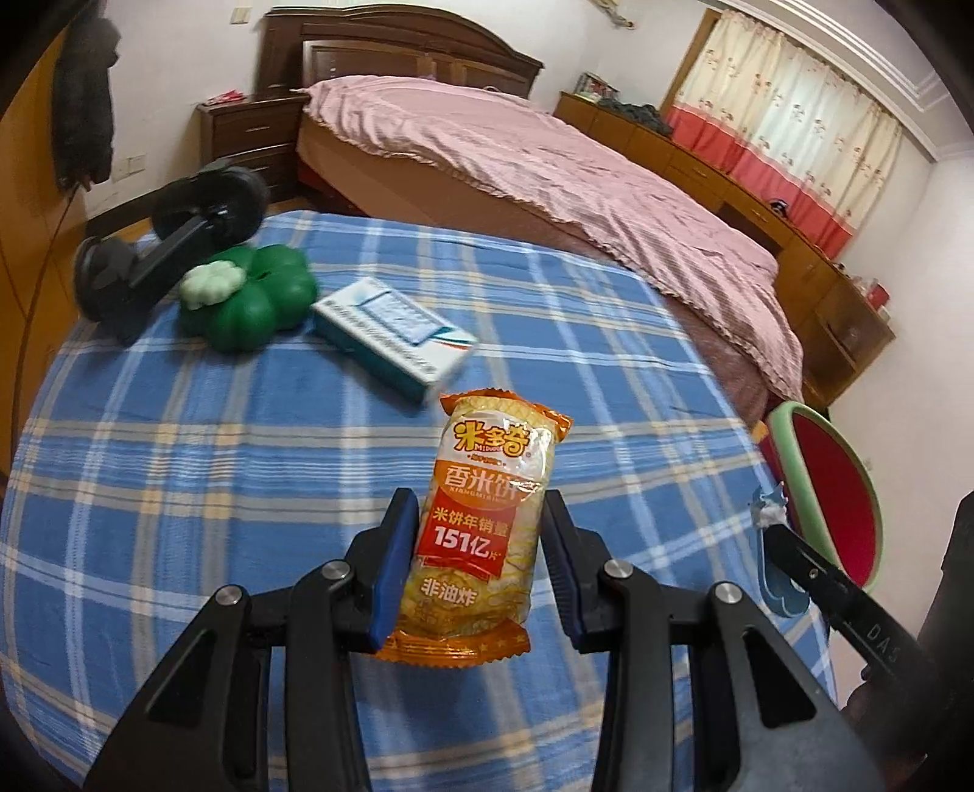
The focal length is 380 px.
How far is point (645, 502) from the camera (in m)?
0.200
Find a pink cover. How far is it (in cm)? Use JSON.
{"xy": [515, 163], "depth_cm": 84.8}
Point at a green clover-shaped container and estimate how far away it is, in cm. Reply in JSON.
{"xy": [279, 290], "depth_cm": 19.0}
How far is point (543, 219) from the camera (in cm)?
76.0
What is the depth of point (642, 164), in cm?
238.7
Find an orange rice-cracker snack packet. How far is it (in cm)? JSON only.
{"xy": [464, 606], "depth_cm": 9.2}
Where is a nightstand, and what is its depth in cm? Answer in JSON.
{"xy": [255, 133], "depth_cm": 100.1}
